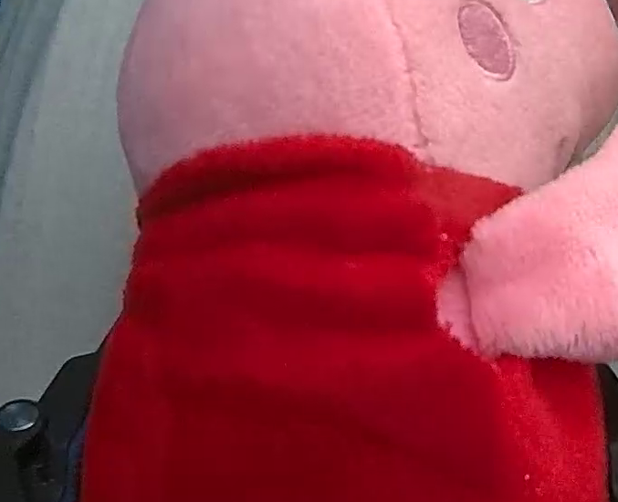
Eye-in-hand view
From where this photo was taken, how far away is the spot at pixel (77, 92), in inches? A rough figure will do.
7 inches.
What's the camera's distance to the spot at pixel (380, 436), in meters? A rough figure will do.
0.07 meters.
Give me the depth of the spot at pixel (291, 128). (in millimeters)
82 millimeters.
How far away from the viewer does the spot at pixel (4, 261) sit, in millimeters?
176 millimeters.
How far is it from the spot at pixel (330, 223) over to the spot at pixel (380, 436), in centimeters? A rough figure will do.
3 centimeters.
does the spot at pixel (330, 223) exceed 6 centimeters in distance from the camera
Yes.
